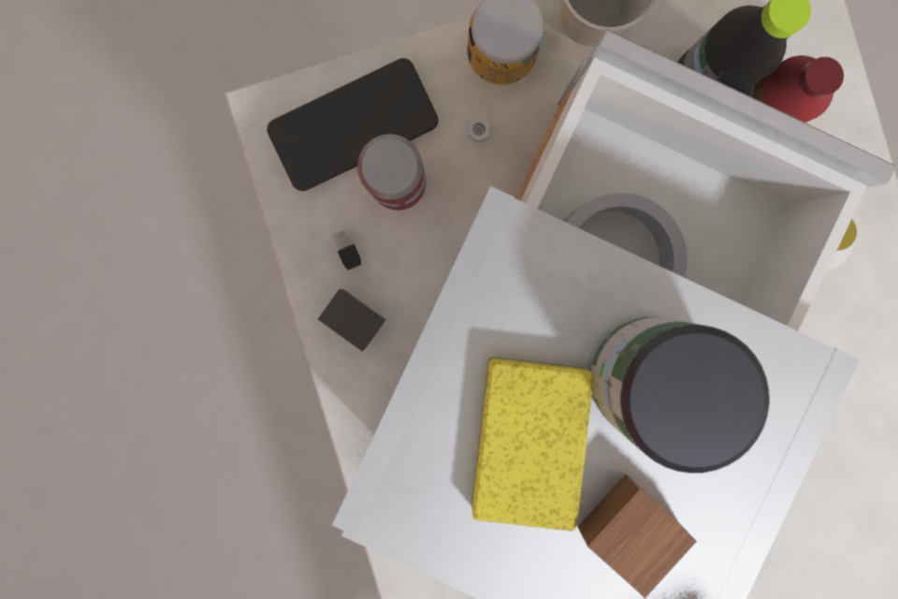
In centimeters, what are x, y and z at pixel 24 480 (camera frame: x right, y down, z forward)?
(-78.6, 33.5, 180.0)

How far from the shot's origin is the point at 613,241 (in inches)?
29.24

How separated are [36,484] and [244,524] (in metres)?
0.393

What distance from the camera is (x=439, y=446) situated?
58.8 cm

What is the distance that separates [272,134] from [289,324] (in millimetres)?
914

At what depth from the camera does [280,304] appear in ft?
5.882

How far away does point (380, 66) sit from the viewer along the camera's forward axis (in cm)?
91.8

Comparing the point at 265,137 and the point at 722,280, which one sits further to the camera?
the point at 265,137

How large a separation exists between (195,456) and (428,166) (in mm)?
1072

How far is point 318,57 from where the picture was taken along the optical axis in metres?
1.783

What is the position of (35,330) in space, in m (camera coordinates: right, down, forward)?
(-0.764, 0.058, 1.794)

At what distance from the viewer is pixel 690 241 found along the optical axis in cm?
74.3

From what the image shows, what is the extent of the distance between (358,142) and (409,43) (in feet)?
0.348

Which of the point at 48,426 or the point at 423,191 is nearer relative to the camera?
the point at 423,191

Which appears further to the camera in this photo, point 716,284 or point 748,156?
point 716,284

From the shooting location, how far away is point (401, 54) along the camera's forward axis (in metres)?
0.918

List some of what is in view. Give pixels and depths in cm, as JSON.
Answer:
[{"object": "can", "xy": [392, 171], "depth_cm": 78.7}]

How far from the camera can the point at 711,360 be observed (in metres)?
0.477
